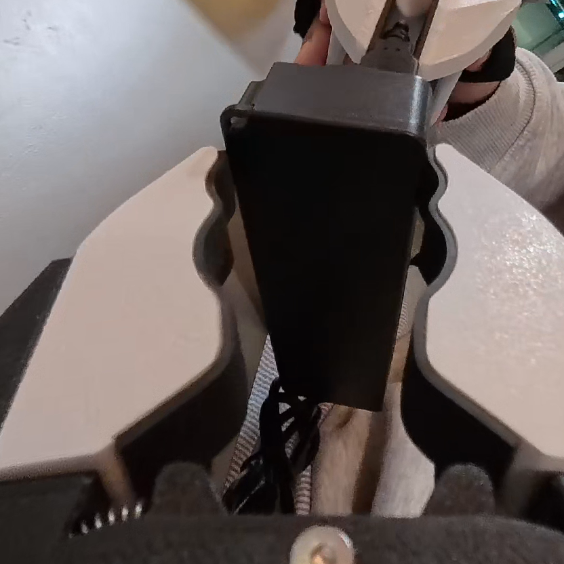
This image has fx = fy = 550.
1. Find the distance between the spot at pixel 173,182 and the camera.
Depth: 112 mm.
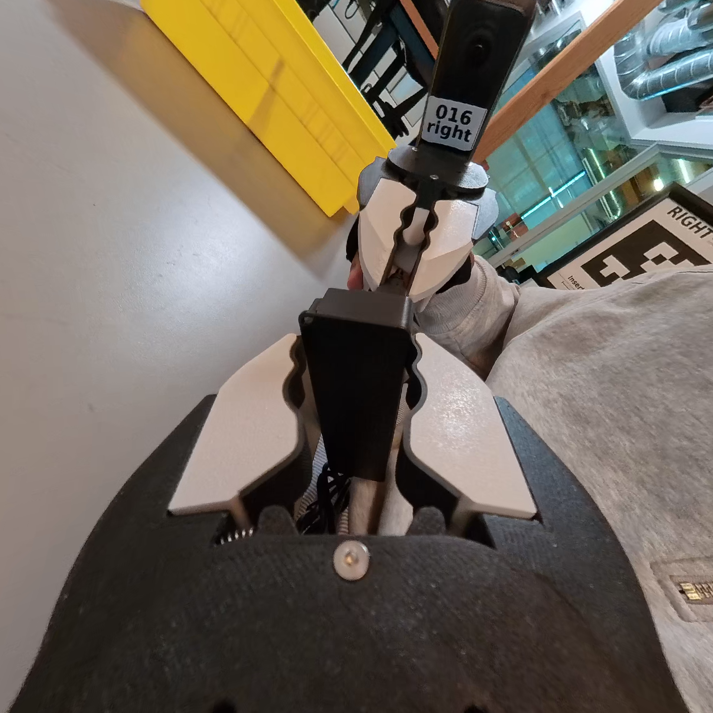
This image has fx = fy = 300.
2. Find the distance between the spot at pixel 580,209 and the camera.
Depth: 3322 mm.
